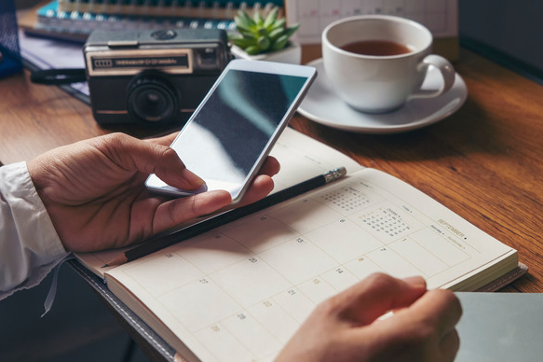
What's the span of the white smartphone seen at (237,125) along its longest direction in centimeters?
12.4
the white smartphone seen at (237,125) broader than 15 cm
no
What is the Euclidean distance between the white plant pot seen at (273,56) and the white coffee cup seen at (381,69) in centimeters?
11.1
